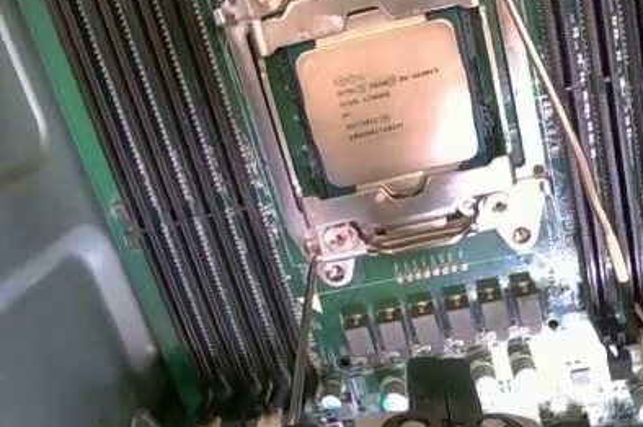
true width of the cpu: 44 mm
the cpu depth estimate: 170 mm
